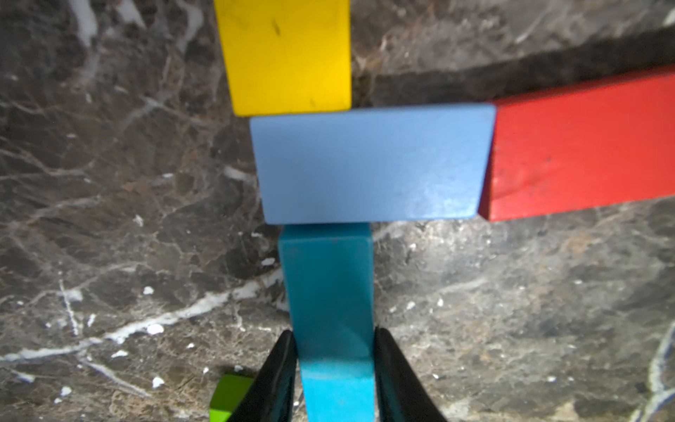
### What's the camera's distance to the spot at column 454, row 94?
It's about 7 centimetres away.

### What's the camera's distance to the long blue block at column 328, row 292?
It's about 8 centimetres away.

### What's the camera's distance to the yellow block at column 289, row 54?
It's about 5 centimetres away.

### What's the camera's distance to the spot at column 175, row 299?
It's about 10 centimetres away.

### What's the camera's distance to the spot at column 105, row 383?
It's about 12 centimetres away.

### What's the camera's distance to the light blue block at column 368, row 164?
It's about 6 centimetres away.

